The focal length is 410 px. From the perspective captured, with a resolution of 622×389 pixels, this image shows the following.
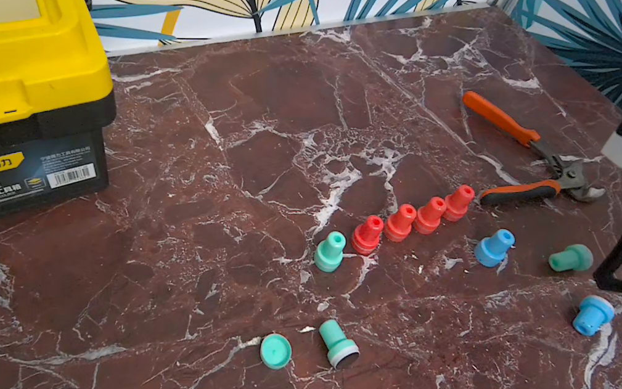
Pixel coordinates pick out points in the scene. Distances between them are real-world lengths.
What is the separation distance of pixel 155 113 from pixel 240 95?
0.381ft

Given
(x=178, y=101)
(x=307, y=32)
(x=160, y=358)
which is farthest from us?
(x=307, y=32)

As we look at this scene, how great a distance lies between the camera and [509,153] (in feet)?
2.01

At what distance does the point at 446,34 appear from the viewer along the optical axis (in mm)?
766

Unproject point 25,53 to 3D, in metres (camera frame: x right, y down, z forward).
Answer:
(-0.200, -0.092, 0.259)

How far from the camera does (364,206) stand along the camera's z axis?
0.49m

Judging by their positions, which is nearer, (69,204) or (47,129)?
(47,129)

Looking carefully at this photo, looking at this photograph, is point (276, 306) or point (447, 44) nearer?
point (276, 306)

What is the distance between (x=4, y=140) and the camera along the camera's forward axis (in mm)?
285

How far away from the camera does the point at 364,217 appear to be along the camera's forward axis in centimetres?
48.2

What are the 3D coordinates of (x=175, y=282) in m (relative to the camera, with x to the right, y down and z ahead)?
(-0.129, 0.077, 0.374)

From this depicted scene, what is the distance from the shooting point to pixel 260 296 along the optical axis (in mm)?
391

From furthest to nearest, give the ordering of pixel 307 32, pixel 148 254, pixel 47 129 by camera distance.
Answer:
pixel 307 32 → pixel 148 254 → pixel 47 129

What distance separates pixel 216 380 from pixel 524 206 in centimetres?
42.1

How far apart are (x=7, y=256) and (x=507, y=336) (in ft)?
1.57

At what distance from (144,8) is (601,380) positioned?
649 mm

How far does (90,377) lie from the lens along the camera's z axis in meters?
0.31

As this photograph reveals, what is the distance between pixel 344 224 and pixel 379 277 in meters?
0.07

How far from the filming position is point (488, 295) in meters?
0.47

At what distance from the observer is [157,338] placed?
1.119 ft

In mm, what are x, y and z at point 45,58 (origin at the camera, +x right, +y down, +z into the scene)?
(-191, -91, 268)

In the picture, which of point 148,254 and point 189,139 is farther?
point 189,139

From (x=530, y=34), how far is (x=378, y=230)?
1.985ft
